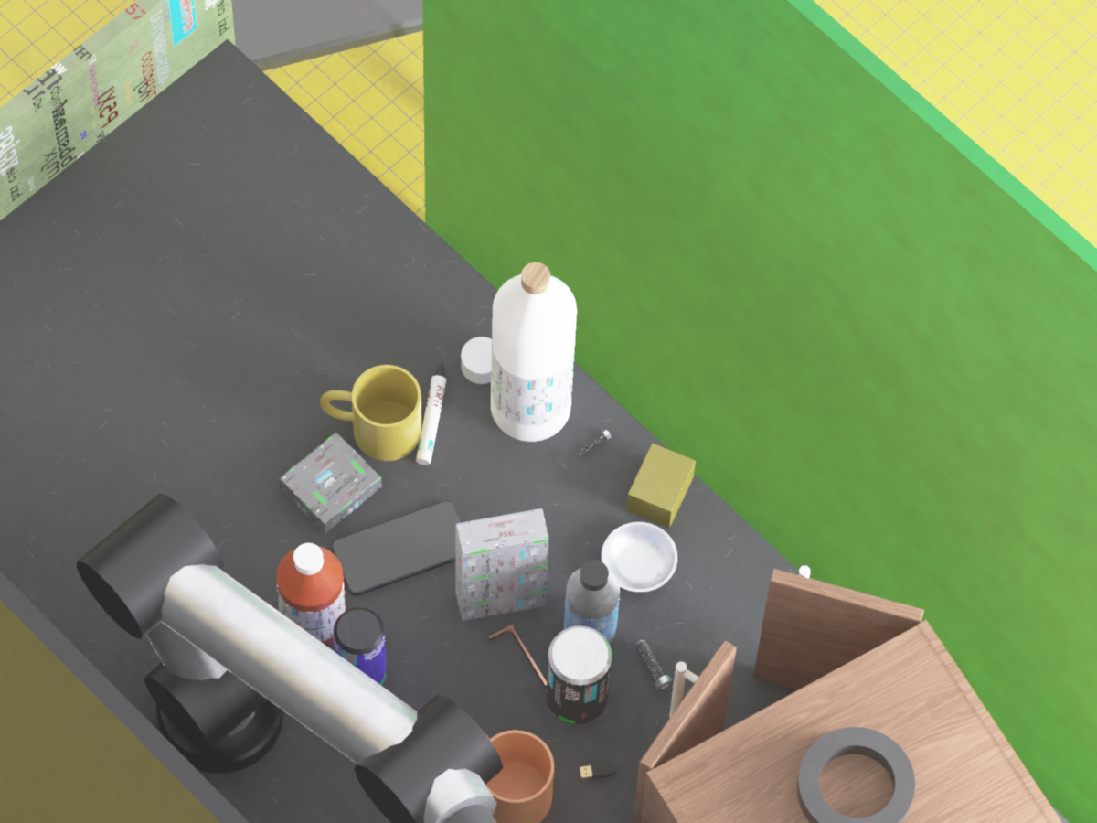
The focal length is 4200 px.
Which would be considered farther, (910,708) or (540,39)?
(540,39)

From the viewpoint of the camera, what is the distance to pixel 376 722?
13.764 ft

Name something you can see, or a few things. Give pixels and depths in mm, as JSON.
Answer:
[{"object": "can", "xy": [579, 675], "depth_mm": 4362}, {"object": "bowl", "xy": [640, 556], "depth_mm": 4550}]

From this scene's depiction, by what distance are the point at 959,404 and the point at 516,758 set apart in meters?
0.71

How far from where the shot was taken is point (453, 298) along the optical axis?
4685mm

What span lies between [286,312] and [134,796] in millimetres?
670

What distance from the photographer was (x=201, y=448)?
459.9 centimetres

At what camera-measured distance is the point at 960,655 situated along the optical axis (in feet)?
17.34

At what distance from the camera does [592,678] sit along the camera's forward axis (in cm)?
436.2

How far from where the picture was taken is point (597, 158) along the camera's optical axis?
5117 millimetres

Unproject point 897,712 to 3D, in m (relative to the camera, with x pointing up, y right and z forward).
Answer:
(-0.301, 0.348, 4.195)

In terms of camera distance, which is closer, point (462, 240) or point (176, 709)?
point (176, 709)

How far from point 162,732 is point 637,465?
0.60 meters

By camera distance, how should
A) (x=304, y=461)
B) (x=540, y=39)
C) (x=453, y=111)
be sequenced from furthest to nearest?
(x=453, y=111), (x=540, y=39), (x=304, y=461)

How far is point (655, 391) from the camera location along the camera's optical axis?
549.0cm

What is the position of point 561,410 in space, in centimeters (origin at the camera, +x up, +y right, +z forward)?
(0.1, 1.4, 457.4)

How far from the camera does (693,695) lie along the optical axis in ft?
13.78

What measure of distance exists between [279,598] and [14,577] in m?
0.31
